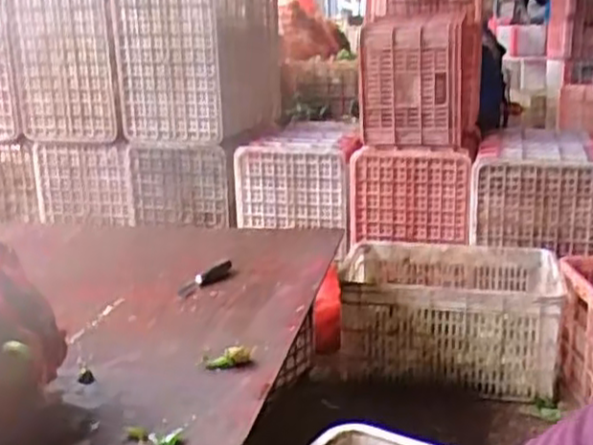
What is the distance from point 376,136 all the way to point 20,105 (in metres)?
1.187

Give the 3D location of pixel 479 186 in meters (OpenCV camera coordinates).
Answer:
(0.446, -0.088, 1.765)

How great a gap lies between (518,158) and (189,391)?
1.100m

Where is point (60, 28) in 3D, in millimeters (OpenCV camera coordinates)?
(-741, -610, 2305)

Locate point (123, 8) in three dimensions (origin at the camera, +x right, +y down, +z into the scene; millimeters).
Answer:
(-509, -629, 2148)

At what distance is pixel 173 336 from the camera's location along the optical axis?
3.997ft

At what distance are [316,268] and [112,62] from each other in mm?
1146

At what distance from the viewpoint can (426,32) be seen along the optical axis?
1.852 meters

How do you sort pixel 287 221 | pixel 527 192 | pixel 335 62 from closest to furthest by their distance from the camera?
1. pixel 527 192
2. pixel 287 221
3. pixel 335 62

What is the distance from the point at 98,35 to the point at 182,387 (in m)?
1.505

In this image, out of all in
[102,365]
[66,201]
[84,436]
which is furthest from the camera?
[66,201]

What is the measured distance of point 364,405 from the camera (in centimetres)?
160.6

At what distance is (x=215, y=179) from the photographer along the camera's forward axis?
2094 mm

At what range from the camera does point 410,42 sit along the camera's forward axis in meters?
1.833

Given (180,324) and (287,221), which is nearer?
(180,324)

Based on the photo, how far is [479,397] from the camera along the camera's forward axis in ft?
5.219

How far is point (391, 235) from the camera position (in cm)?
191.3

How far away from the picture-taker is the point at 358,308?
63.39 inches

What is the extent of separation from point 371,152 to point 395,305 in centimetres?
42.6

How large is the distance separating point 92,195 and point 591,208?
58.02 inches

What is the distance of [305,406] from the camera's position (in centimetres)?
157.2

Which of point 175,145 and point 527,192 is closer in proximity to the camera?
point 527,192

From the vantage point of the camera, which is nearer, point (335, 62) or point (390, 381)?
point (390, 381)
